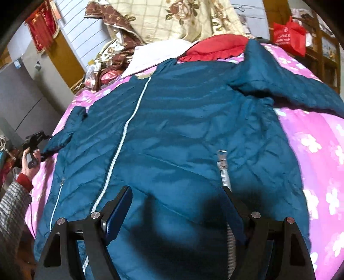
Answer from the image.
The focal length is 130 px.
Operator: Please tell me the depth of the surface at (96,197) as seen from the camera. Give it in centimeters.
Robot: about 17.0 cm
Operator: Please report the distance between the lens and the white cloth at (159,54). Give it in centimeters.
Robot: about 52.5 cm
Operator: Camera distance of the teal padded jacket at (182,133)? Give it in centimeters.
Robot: about 18.8 cm
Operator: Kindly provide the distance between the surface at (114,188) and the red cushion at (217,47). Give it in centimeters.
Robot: about 60.5 cm
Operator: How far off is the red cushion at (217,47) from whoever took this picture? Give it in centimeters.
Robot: about 40.2 cm
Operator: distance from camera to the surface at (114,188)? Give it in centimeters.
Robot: about 17.1 cm
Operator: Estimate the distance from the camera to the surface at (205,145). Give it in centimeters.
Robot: about 16.5 cm
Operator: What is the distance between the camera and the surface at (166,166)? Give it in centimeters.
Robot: about 16.5 cm
